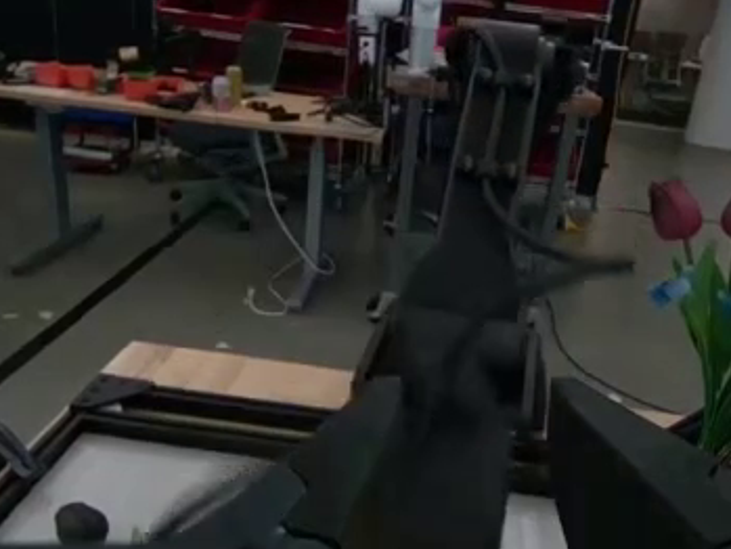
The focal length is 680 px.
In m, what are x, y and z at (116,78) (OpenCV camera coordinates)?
(-1.047, -0.827, 2.984)

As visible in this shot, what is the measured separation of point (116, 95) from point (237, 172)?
92.6 centimetres

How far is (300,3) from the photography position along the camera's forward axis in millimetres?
3788

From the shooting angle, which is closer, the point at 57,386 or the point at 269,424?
the point at 269,424

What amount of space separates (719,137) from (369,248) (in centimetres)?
341.8

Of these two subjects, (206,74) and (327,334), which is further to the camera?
(206,74)

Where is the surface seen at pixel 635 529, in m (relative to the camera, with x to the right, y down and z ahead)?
(0.030, 0.028, 0.071)

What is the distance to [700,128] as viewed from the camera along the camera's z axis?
528.9cm

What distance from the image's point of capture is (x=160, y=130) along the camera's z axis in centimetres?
490.3

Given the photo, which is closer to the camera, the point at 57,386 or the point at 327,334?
the point at 57,386

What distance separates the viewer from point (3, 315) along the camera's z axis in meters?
2.730

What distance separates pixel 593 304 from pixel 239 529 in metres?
3.402

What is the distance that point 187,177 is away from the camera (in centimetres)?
457.0

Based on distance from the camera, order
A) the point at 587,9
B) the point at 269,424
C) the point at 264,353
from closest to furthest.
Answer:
the point at 269,424 → the point at 264,353 → the point at 587,9

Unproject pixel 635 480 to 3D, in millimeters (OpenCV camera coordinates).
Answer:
(29, 22, 71)

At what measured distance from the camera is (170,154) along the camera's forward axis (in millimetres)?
4877

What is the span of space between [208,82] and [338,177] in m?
0.964

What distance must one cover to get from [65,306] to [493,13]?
263.2 cm

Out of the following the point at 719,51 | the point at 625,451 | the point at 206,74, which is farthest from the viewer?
the point at 719,51

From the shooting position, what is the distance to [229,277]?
3198 millimetres

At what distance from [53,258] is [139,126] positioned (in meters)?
1.927

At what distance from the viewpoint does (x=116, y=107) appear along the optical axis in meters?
2.754

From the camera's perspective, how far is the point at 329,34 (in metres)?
3.731
